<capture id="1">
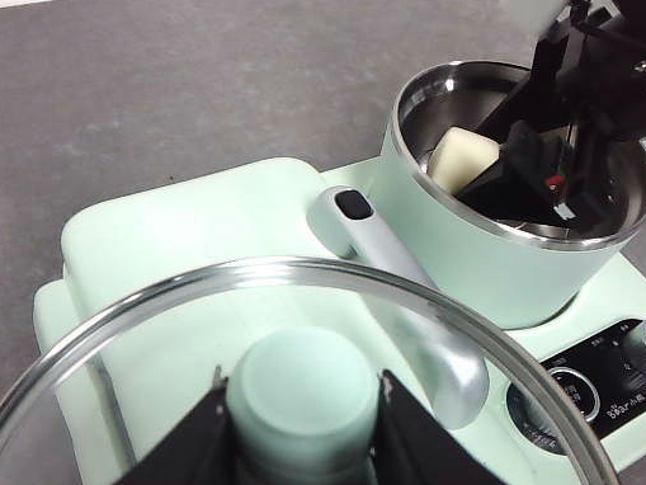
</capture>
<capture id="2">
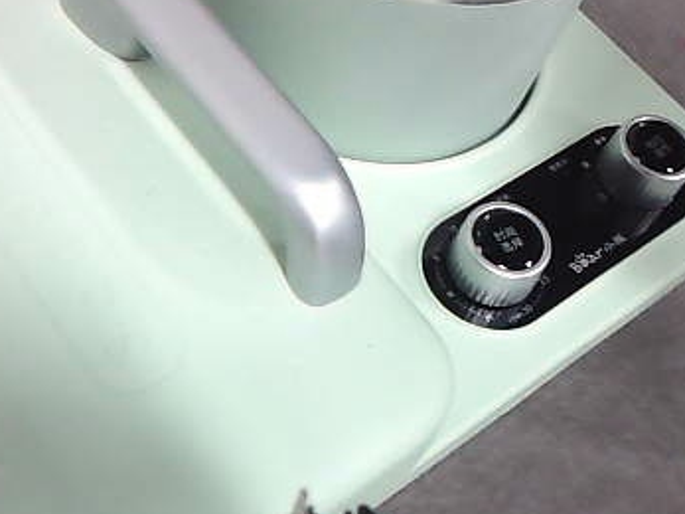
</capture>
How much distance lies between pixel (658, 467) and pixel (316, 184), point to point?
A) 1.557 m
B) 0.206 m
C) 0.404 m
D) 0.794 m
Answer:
B)
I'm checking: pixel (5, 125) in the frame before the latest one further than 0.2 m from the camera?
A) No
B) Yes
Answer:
B)
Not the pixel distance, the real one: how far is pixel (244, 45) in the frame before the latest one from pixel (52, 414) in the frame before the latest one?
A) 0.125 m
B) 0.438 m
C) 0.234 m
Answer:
B)
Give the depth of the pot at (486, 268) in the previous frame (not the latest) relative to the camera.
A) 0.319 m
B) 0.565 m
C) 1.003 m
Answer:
A)
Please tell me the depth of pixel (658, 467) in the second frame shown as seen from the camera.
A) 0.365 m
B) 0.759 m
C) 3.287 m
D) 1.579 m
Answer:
A)
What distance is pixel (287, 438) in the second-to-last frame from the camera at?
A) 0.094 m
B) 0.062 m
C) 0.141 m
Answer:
A)
